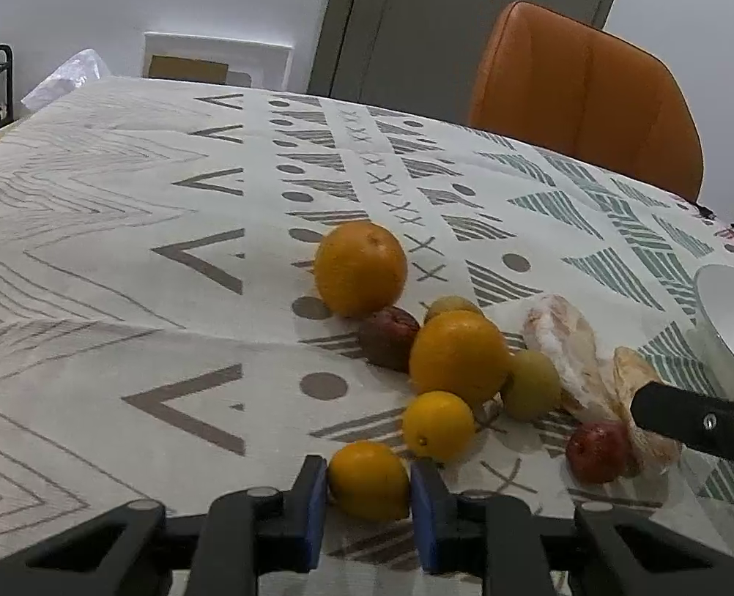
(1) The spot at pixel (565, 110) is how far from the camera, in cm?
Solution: Around 77.1 centimetres.
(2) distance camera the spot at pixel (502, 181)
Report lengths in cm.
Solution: Around 41.3 centimetres.
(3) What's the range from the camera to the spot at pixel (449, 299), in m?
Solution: Around 0.230 metres.
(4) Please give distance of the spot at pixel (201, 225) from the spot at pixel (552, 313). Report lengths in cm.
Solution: Around 17.4 centimetres.
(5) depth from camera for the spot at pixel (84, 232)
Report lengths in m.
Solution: Around 0.235 metres.
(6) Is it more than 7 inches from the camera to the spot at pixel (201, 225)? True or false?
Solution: True.
